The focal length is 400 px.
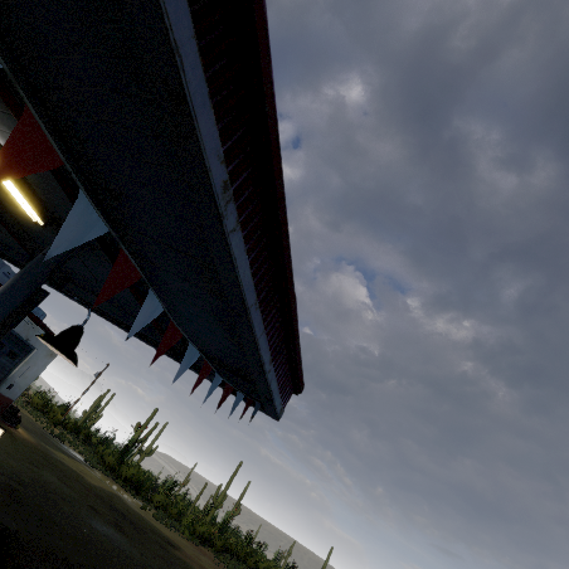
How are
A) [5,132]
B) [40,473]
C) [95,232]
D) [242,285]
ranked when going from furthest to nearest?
[40,473] > [5,132] > [242,285] > [95,232]

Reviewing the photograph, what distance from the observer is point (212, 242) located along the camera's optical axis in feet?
11.3

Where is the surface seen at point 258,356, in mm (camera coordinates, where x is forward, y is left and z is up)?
(5104, 350, -898)

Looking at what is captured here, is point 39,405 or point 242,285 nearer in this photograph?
point 242,285

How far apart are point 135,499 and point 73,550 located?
2790 cm

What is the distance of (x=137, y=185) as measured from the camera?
158 inches

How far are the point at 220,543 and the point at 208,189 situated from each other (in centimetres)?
4103

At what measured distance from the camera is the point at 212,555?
32649mm

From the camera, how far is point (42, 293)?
15.1 ft

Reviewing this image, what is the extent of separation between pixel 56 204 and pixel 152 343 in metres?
3.34

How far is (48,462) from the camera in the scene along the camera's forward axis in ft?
59.9

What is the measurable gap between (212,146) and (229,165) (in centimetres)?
31

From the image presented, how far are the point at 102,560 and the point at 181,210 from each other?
10.3 meters

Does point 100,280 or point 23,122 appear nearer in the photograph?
point 23,122

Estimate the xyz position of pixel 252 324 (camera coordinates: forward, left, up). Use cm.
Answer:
(446, 38, -43)

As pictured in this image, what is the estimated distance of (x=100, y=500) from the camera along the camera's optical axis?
60.4ft

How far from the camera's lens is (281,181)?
3.57 metres

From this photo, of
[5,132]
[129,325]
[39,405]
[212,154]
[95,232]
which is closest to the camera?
[95,232]

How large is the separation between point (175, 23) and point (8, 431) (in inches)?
847

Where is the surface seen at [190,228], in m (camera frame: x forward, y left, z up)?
(4.12, 0.99, 0.59)

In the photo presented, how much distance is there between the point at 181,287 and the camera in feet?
18.3

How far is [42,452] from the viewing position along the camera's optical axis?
19199mm

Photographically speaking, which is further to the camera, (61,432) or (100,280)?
(61,432)
